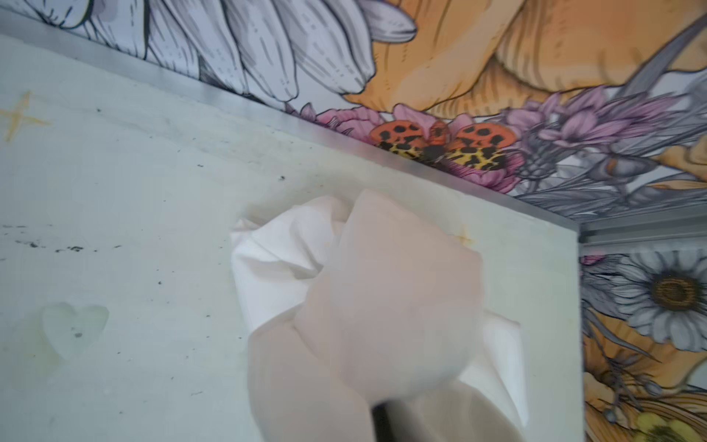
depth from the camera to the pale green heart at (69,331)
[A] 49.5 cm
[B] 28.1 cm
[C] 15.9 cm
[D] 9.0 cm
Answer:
[C]
